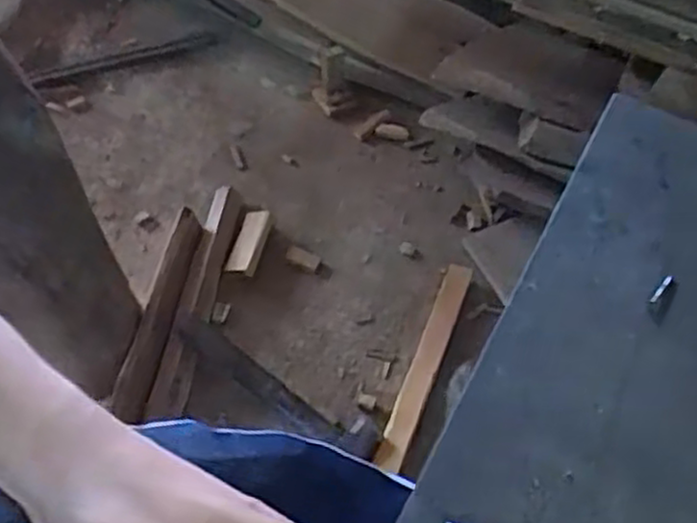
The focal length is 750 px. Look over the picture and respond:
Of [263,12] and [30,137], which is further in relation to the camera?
[263,12]

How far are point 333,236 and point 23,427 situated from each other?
1.071 m

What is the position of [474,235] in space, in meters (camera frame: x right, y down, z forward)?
(0.221, -0.046, 1.299)

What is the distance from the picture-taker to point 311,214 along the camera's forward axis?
4.416ft

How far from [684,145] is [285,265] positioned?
855mm

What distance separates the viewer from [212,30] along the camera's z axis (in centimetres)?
147.3

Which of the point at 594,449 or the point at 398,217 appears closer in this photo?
the point at 594,449

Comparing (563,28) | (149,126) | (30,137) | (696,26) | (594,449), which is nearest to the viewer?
(594,449)

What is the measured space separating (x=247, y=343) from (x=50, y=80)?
0.663 meters

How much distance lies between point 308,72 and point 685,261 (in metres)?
1.120

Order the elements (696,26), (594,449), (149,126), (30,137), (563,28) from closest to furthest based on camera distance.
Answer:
(594,449)
(30,137)
(696,26)
(563,28)
(149,126)

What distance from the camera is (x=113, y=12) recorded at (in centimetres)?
156.0

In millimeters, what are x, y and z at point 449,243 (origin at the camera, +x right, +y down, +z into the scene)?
(178, -31, 1305)

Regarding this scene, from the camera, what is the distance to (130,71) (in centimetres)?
144.0

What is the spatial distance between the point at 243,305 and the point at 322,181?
300mm

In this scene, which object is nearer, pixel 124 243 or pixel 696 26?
pixel 696 26

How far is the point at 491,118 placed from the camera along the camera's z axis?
1.305m

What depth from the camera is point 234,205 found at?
1.270m

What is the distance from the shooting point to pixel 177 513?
10.07 inches

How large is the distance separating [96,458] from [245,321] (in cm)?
95.0

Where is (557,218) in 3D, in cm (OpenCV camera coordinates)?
(12.9, -2.6, 45.4)

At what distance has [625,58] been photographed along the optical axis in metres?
1.184

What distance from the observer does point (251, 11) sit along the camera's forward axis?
4.725ft
